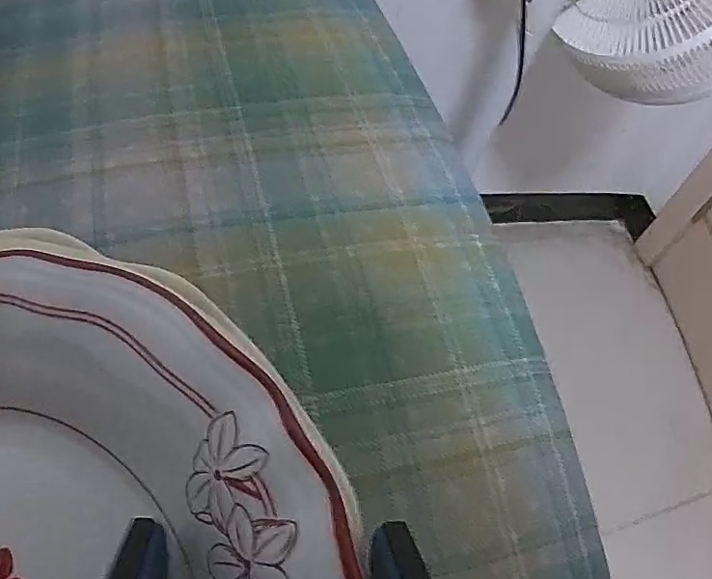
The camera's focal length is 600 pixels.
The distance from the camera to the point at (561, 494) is 0.17 m.
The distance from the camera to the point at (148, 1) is 0.27 m.
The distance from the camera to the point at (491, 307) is 0.20 m.
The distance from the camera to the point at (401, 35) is 0.72 m.
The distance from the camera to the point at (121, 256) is 0.19 m.
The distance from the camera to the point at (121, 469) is 0.11 m.
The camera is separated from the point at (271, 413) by 0.11 m.
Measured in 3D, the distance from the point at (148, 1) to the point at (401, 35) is 0.51 m.
